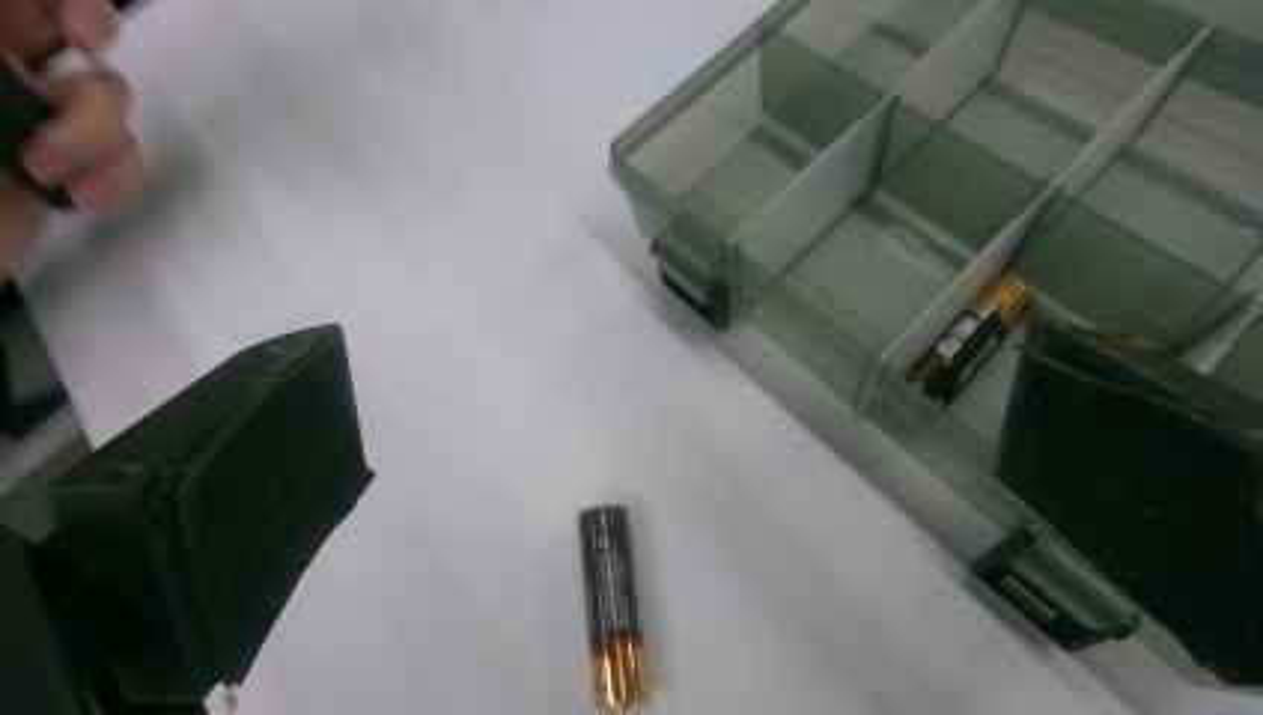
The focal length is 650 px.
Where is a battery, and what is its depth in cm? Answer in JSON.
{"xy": [615, 644], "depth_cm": 16.0}
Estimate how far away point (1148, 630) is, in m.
0.142
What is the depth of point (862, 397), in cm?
16.8
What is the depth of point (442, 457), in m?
0.203
